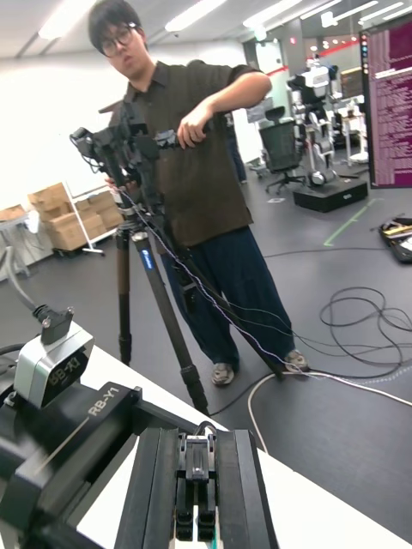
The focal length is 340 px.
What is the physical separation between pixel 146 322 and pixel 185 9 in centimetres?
457.5

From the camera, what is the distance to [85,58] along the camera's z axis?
5.275 m

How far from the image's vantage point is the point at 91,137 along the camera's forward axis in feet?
3.052

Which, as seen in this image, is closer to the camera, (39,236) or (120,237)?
(120,237)

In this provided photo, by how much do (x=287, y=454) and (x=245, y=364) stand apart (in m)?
0.588

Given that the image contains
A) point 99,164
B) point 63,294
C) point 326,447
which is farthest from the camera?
point 63,294

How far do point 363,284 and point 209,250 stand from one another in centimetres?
127.7

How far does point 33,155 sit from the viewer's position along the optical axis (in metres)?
4.851

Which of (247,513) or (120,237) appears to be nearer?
(247,513)

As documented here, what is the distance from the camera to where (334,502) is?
453 millimetres

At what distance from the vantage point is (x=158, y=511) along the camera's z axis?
7.5cm

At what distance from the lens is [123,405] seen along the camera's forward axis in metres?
0.255

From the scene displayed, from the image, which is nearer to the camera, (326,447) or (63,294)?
(326,447)

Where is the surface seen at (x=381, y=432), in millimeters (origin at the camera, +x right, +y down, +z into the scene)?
(672, 588, 1245)

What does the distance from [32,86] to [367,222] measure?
4862 millimetres

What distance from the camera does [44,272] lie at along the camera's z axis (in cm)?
481.5

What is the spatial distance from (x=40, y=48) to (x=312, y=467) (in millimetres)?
5946

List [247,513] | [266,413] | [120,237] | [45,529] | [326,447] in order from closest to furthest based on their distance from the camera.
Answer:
[247,513], [45,529], [120,237], [326,447], [266,413]

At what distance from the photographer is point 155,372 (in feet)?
6.843

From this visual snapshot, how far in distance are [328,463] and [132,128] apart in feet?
4.151

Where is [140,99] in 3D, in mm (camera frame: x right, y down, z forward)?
(-205, -595, 1129)

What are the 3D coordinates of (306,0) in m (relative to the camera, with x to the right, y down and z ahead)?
(1.576, -4.110, 4.979)

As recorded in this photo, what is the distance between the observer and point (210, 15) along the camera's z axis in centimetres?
506.4
